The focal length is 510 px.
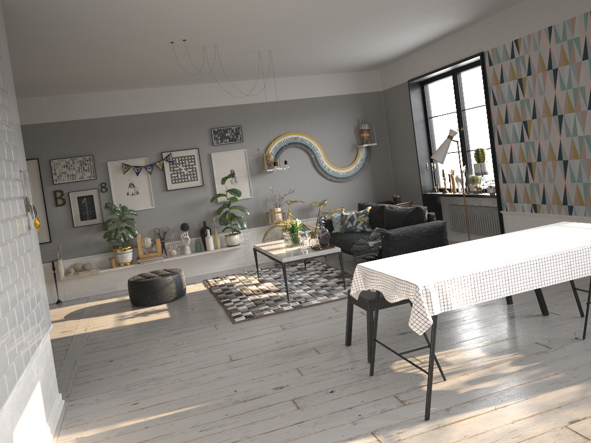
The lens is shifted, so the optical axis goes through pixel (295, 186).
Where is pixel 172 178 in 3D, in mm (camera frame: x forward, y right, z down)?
(7967, -1914, -126)

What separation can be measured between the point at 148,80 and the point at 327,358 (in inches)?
194

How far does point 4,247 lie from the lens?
2801mm

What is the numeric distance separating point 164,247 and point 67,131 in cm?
224

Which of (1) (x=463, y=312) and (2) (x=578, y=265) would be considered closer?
(2) (x=578, y=265)

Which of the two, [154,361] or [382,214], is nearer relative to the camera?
[154,361]

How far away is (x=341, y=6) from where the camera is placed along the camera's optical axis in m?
4.96

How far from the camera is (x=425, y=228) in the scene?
6.26 m

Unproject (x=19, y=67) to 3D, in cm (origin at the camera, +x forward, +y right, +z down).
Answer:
(561, -303, -131)

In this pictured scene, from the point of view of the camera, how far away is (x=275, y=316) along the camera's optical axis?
5.28 m

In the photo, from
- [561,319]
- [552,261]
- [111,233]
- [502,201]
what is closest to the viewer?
[552,261]

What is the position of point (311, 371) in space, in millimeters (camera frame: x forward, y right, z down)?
(3774, 117, 1369)

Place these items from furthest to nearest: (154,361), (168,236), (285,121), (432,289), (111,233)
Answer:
(285,121), (168,236), (111,233), (154,361), (432,289)

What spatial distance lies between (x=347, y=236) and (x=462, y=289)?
178 inches

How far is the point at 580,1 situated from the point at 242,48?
3624 millimetres

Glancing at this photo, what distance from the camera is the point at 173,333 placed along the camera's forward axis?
5.19 m

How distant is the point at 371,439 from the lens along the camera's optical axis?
2.77 m

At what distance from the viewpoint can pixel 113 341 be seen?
5.20 m

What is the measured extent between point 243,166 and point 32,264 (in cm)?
503

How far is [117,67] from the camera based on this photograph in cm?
625

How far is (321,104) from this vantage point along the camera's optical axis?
28.6ft

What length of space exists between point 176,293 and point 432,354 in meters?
4.36

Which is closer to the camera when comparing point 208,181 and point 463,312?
point 463,312
